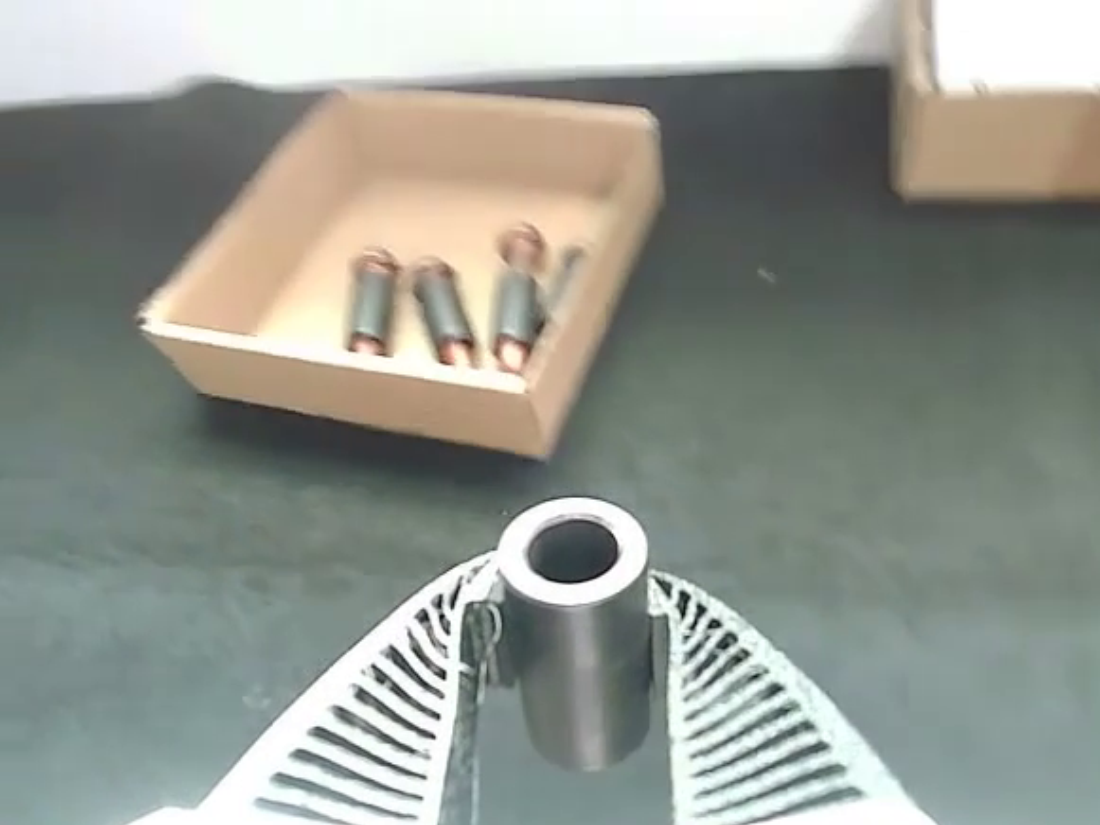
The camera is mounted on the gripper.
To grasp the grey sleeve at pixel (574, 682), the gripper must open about 0.021 m.
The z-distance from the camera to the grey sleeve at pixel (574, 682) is 0.119 m.
